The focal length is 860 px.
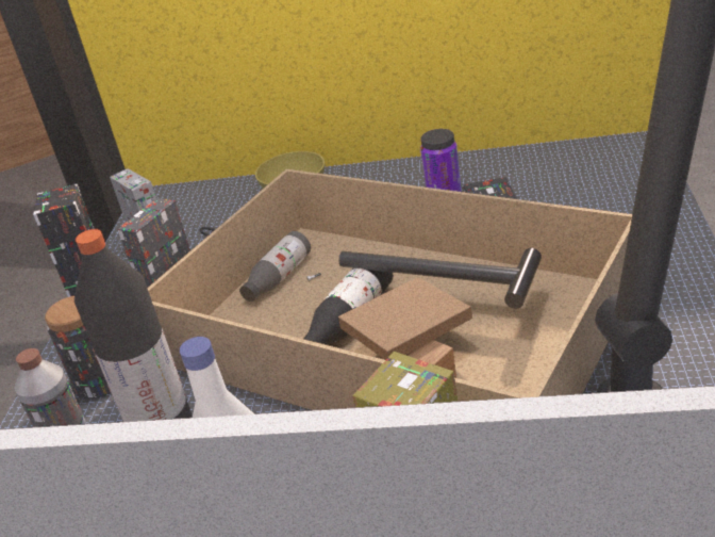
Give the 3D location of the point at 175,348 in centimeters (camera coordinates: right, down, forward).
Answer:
(-26.6, 11.7, 124.8)

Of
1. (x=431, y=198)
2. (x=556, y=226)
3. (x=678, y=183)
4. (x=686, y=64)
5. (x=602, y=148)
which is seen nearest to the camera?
(x=686, y=64)

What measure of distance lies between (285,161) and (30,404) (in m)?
0.76

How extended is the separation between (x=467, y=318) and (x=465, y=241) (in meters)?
0.24

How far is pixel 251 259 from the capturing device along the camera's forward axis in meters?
1.45

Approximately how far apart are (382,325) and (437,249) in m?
0.29

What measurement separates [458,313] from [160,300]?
0.44 metres

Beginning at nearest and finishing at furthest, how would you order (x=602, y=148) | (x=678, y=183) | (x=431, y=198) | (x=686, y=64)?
1. (x=686, y=64)
2. (x=678, y=183)
3. (x=431, y=198)
4. (x=602, y=148)

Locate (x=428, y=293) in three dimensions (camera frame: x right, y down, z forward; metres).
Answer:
(0.100, 0.035, 1.216)

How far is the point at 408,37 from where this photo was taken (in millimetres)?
1591

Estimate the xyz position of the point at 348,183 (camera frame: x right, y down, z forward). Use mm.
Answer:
(-15, -141, 1439)

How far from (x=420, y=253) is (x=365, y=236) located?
11.2 centimetres

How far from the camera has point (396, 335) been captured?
1139 millimetres

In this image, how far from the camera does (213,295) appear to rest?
1375 mm

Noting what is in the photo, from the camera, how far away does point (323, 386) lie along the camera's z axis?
43.89 inches

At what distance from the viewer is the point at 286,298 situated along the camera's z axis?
1379 millimetres

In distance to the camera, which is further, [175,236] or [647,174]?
[175,236]

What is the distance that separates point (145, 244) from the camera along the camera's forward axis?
50.60 inches

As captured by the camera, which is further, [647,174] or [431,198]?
[431,198]

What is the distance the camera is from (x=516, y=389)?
3.697 feet

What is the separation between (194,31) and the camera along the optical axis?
1.61 metres

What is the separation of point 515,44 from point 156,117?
713 mm

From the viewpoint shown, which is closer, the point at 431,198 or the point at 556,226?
the point at 556,226
